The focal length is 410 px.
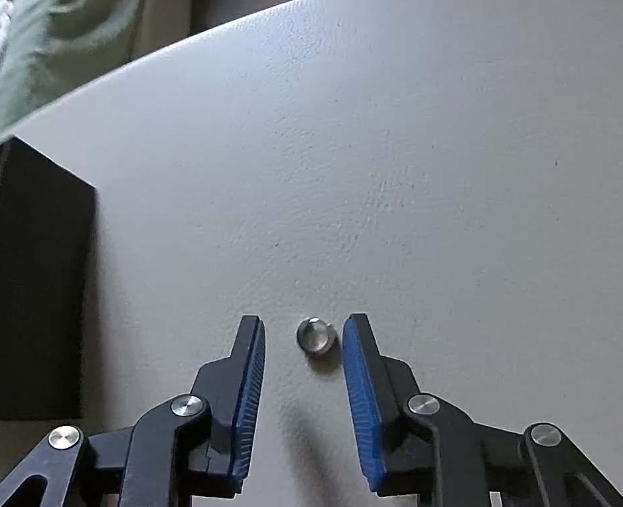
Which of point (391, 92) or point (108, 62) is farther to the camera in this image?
point (108, 62)

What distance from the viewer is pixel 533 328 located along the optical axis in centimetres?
11.4

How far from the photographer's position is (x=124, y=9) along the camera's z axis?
0.465m

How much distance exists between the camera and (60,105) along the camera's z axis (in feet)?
0.708

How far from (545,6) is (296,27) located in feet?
0.392

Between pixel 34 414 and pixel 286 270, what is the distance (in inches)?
4.62

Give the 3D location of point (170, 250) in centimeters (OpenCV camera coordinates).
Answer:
(-5.7, -0.1, 16.0)

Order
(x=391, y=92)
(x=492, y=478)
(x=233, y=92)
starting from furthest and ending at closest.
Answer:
1. (x=233, y=92)
2. (x=391, y=92)
3. (x=492, y=478)

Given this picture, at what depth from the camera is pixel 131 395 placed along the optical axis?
0.483 ft

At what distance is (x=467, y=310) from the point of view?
0.122 m

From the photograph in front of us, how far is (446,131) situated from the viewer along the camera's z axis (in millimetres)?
139

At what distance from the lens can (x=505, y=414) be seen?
0.110 metres

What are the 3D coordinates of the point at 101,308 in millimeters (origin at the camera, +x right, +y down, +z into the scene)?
(-92, 26, 163)

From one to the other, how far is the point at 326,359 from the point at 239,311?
0.119 feet

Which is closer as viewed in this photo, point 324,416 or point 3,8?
point 324,416

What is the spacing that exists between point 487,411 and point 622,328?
5.3cm

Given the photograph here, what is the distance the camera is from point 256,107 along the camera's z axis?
0.167m

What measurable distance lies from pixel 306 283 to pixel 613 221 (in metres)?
0.111

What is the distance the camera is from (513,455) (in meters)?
0.066

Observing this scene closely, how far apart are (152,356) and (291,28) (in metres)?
0.159

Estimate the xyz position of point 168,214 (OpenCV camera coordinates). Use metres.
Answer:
(-0.060, -0.016, 0.165)

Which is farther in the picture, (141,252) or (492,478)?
(141,252)

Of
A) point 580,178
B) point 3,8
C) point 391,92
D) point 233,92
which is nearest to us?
point 580,178
